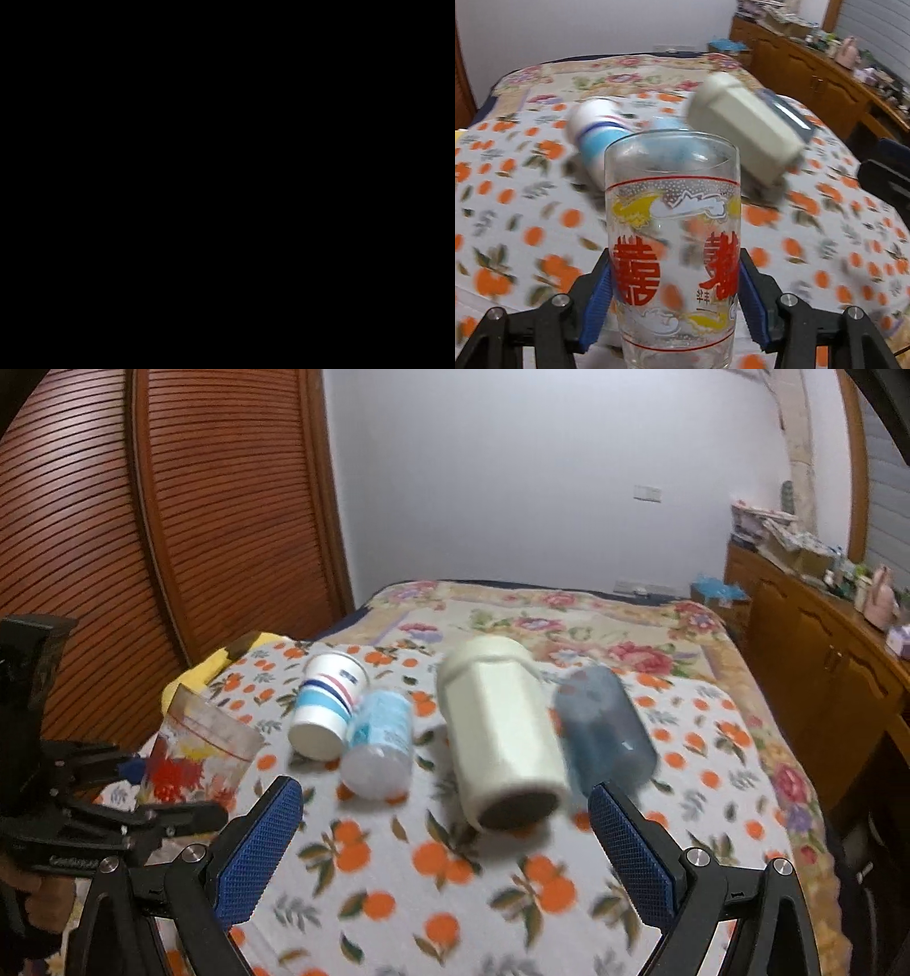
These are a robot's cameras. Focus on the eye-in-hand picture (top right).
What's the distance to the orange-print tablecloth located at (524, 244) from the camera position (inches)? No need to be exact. 7 inches
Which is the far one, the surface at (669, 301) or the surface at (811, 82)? the surface at (811, 82)
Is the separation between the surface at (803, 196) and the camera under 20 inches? yes
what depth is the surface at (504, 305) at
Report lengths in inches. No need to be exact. 5 inches
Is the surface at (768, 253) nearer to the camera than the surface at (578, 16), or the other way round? the surface at (768, 253)
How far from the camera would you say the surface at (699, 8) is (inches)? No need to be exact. 69 inches
